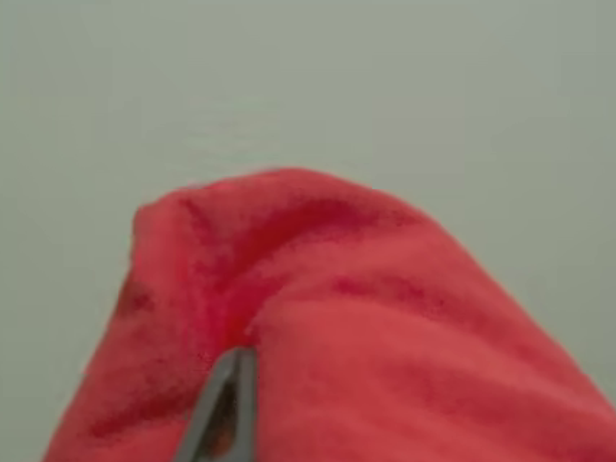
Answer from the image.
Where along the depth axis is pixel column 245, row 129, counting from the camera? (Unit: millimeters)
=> It's about 587 mm away.
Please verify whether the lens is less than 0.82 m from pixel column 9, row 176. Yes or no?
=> yes
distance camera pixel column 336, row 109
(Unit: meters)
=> About 0.629 m from the camera.
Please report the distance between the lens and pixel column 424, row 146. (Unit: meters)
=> About 0.690 m from the camera.
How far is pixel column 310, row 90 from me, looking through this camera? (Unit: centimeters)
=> Its depth is about 61.2 cm.
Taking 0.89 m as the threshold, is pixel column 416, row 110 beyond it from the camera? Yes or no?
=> no
